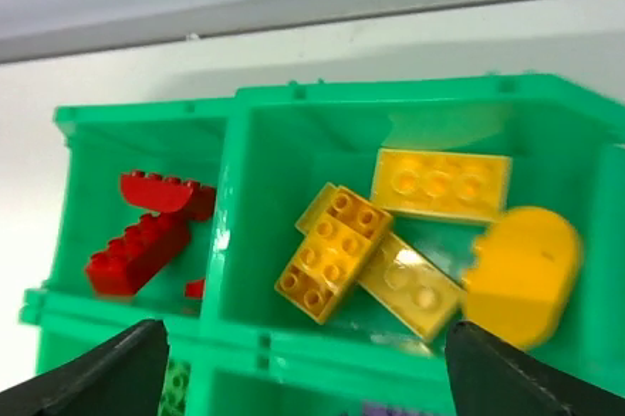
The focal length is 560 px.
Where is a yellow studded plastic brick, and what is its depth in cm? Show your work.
Location: (455, 186)
Edges: (374, 182), (506, 190)
Size in the image = sqrt((506 - 374)^2 + (190 - 182)^2) = 132 px
Actual size: about 6.5 cm
Distance = focal length * actual size / size in the image = 560 * 6.5 / 132 = 27.6 cm
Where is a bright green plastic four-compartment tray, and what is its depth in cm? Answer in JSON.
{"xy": [274, 374], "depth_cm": 24.0}
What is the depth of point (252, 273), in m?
0.274
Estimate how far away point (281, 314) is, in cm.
30.1
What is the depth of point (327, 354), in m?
0.229
